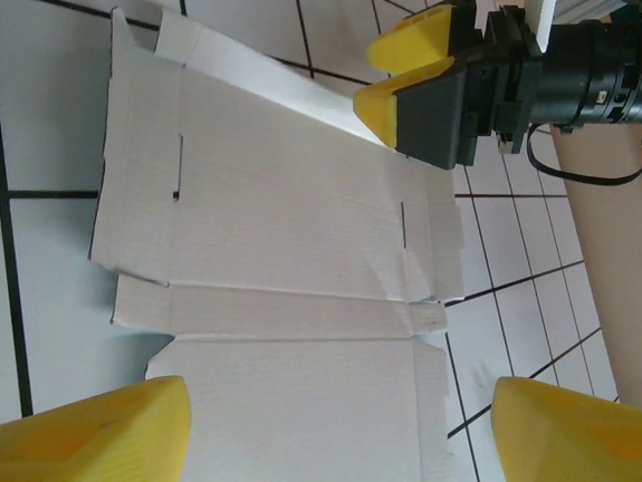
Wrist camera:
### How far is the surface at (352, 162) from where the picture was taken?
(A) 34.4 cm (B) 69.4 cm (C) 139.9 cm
A

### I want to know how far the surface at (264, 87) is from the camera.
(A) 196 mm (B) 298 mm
B

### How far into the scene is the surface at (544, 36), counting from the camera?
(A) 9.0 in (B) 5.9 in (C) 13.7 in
A

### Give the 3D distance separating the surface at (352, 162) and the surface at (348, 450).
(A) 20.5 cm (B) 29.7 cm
A

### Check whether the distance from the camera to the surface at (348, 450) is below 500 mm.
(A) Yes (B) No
A

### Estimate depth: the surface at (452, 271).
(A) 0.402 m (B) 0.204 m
A

